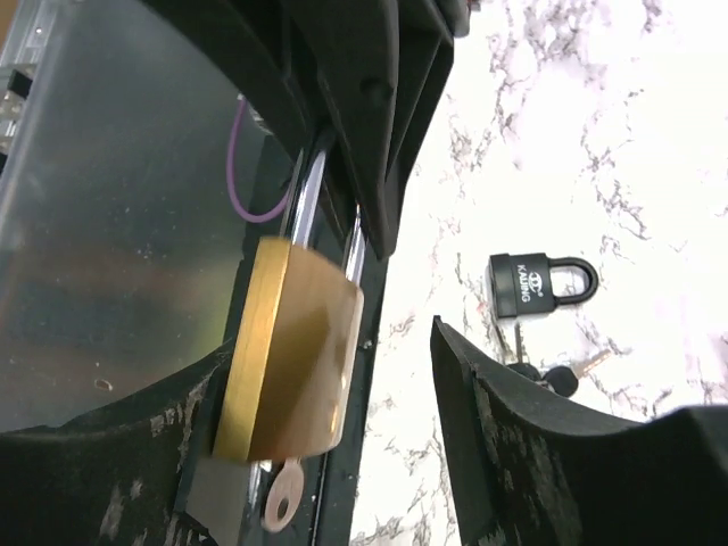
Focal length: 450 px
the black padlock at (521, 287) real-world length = 91 mm
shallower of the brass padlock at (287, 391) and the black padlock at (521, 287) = The brass padlock
